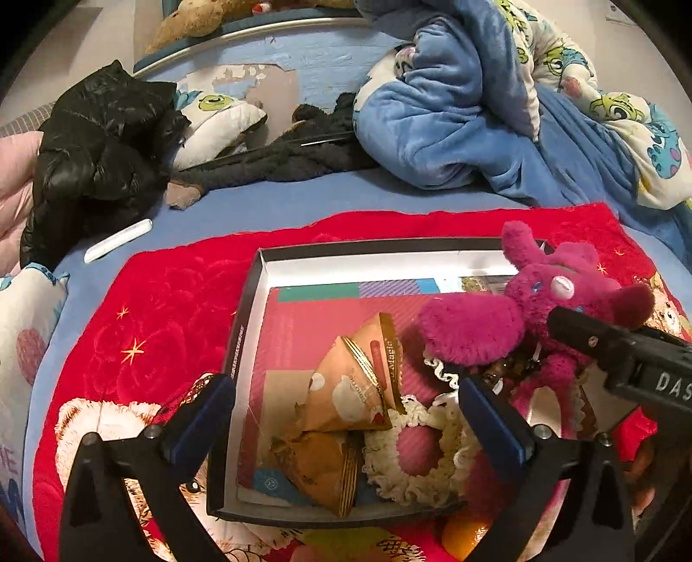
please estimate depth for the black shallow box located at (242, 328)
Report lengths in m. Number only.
0.178

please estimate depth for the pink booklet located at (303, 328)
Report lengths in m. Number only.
0.206

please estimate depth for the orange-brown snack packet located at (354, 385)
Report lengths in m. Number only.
0.128

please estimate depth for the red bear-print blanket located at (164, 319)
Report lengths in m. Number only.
0.211

